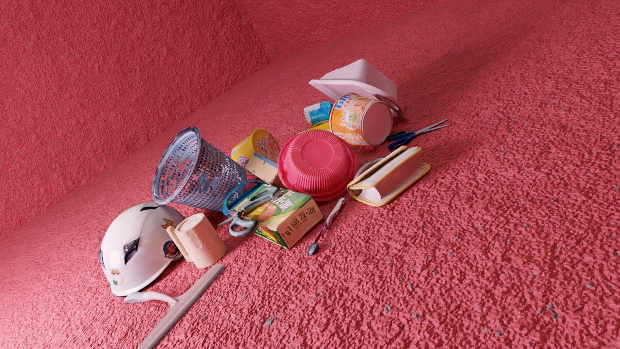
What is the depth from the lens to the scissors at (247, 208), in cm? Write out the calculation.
Edge pixels: (274, 186), (233, 236)
Real span across the view ≈ 14.5 cm
Span in the image = √((274 − 233)² + (236 − 186)²) = 65 px
Focal length ≈ 440 px
Depth = focal length × real span / span in the image = 440 × 14.5 / 65 = 98.2 cm
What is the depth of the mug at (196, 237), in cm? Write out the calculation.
Edge pixels: (183, 219), (214, 264)
Real span across the view ≈ 12.7 cm
Span in the image = √((214 − 183)² + (264 − 219)²) = 55 px
Depth = focal length × real span / span in the image = 440 × 12.7 / 55 = 101.6 cm
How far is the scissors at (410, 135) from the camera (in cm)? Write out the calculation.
Edge pixels: (388, 148), (449, 124)
Real span across the view ≈ 16.7 cm
Span in the image = √((449 − 388)² + (148 − 124)²) = 66 px
Depth = focal length × real span / span in the image = 440 × 16.7 / 66 = 111.3 cm
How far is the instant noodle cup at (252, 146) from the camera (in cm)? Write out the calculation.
Edge pixels: (232, 149), (280, 149)
Real span across the view ≈ 15.3 cm
Span in the image = 280 − 232 = 48 px
Depth = focal length × real span / span in the image = 440 × 15.3 / 48 = 140.2 cm
